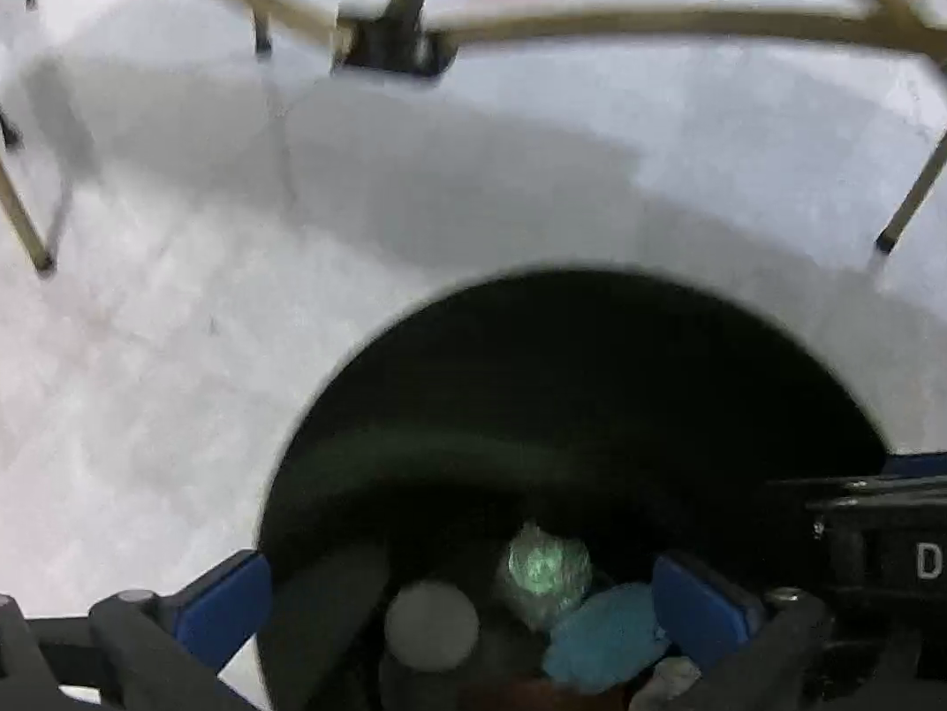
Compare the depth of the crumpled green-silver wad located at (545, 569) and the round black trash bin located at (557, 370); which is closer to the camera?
The round black trash bin, it seems.
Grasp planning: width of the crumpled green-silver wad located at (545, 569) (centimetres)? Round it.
Looks like 6cm.
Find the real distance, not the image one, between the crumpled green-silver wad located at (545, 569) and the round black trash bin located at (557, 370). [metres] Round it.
0.16m or so.
